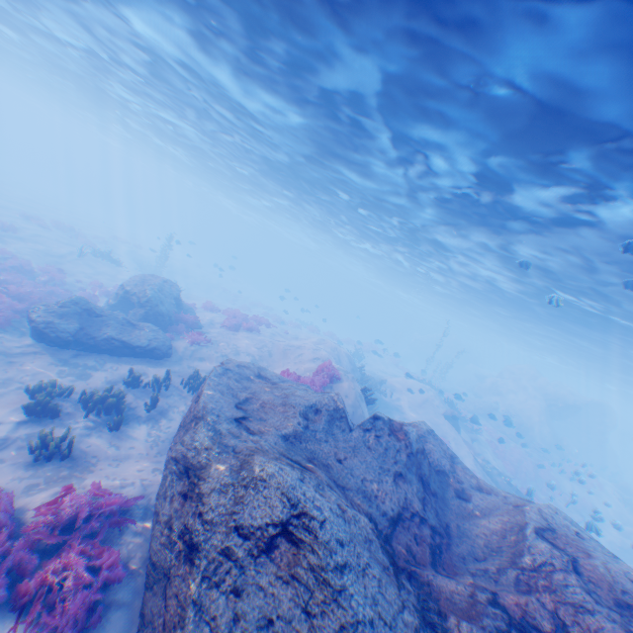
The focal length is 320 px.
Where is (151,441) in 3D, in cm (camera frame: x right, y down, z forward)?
(-510, 387, 980)

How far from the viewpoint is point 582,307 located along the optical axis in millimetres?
19516

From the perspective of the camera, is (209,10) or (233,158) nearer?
(209,10)

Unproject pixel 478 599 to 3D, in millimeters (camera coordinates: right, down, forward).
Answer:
(2684, 4704, 5254)

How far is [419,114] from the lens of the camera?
10.0 m

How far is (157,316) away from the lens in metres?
16.5

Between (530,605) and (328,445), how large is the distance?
4245 mm

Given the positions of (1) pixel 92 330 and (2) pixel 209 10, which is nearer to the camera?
(2) pixel 209 10

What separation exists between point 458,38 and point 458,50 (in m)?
0.32

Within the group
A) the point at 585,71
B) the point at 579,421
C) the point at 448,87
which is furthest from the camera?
the point at 579,421

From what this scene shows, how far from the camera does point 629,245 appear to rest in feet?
29.8

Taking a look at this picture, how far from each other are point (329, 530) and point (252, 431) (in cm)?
279

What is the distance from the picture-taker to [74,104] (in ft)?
130

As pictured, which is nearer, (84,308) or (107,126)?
(84,308)

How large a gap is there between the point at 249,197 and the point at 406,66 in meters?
36.1

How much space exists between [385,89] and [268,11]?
3.95 metres

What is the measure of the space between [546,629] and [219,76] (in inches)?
779

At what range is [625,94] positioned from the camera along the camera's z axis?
21.1ft

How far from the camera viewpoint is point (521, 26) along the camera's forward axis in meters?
6.17

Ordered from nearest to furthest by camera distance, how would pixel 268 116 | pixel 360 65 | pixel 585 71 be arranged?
1. pixel 585 71
2. pixel 360 65
3. pixel 268 116

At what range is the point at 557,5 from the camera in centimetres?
557

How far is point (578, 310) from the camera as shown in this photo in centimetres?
2039

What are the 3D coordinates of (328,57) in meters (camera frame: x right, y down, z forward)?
(0.38, -7.86, 9.62)
